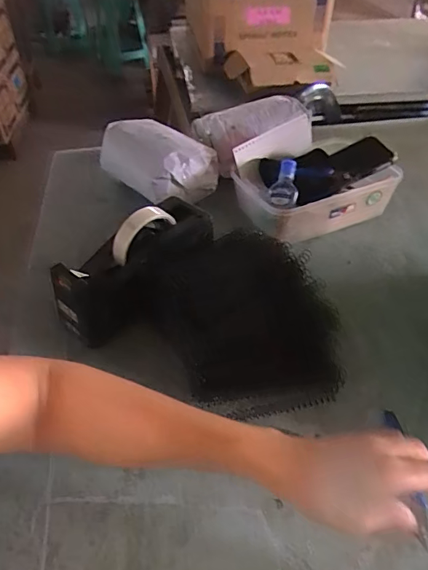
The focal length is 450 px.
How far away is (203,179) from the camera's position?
2.406ft

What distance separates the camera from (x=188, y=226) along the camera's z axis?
54.7cm

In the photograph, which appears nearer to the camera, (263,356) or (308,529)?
(308,529)

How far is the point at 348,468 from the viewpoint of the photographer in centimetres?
30.3

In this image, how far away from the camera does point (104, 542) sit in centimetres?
36.9

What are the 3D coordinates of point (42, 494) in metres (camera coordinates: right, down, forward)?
(-0.155, 0.190, 0.402)

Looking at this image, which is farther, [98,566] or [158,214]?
[158,214]

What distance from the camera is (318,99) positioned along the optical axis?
1525mm

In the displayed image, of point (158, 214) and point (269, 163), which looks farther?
point (269, 163)

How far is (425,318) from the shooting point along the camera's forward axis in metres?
0.540

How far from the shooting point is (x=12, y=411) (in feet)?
1.037

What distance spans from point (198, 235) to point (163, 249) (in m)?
0.046

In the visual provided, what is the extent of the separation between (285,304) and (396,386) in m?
0.144

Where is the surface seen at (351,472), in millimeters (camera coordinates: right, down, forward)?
(93, 127, 302)

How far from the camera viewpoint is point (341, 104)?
156.0cm

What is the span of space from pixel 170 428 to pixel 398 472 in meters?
0.164

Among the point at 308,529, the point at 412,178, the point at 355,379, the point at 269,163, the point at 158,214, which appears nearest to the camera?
the point at 308,529

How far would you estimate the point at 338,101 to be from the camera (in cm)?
155.1

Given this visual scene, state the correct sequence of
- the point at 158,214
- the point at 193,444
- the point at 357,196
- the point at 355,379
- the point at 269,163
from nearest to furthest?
the point at 193,444
the point at 355,379
the point at 158,214
the point at 357,196
the point at 269,163

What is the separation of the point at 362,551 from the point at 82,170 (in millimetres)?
813

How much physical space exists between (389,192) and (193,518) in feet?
1.752

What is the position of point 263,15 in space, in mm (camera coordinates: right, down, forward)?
(180, -982, 1620)

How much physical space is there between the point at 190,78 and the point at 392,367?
58.31 inches
